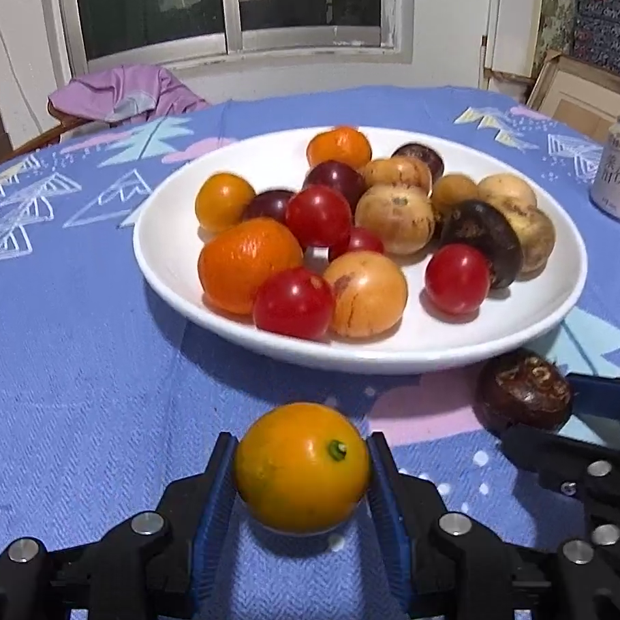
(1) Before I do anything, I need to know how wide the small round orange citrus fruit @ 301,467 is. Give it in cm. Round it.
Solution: 4 centimetres or so.
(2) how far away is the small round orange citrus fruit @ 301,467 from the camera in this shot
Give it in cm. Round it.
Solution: Somewhere near 10 centimetres.
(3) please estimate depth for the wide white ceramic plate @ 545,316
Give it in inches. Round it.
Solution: Its depth is about 6 inches.
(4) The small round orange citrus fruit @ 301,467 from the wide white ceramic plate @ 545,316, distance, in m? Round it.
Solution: Just about 0.12 metres.
